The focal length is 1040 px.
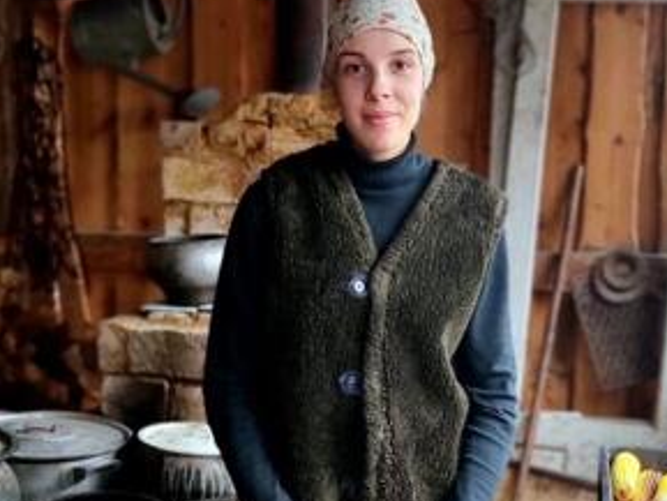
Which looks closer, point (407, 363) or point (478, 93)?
point (407, 363)

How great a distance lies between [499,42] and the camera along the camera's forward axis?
422cm

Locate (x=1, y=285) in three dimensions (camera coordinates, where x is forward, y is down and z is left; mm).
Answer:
(4450, 150, 1430)

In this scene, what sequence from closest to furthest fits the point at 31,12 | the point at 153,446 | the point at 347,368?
the point at 347,368 → the point at 153,446 → the point at 31,12

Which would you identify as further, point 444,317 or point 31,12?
point 31,12

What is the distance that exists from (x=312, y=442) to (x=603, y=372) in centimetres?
282

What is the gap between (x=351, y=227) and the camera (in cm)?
171

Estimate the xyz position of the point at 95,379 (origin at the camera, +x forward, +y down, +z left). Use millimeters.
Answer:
(4392, 552, 1014)

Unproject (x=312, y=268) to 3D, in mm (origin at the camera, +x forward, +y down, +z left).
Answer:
(1705, 31, 34)

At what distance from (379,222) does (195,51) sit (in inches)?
122

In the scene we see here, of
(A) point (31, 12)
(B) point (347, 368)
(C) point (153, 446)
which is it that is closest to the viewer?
(B) point (347, 368)

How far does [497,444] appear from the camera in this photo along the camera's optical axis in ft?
5.85

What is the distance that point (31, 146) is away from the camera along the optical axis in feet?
15.5

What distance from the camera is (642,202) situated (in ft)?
13.9

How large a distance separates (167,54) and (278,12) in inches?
59.7

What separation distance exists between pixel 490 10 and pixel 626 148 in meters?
0.78

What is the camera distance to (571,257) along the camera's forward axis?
4265mm

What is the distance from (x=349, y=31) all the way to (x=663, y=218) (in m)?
2.88

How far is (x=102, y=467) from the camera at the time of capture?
8.78ft

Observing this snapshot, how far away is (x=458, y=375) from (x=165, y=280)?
5.64 ft

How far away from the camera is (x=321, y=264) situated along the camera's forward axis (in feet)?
5.59

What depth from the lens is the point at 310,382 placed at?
170 cm
